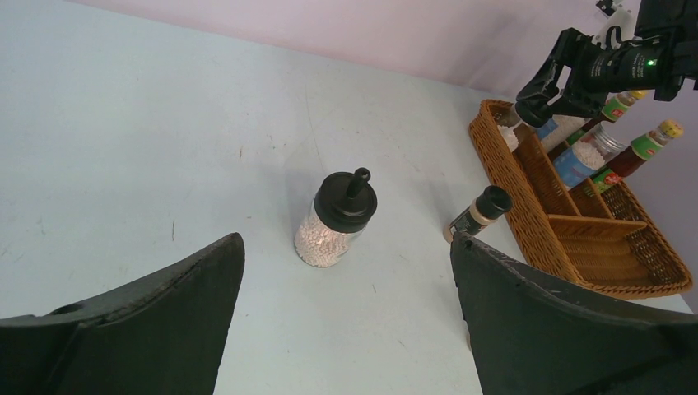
### Could you tell me whether the black-lidded white jar at x=345, y=201 would fit into a gap 5.7 inches wide?
yes

### depth from camera for the black-lidded white jar at x=345, y=201
Use inches. Tell me briefly.
Looks like 13.7 inches.

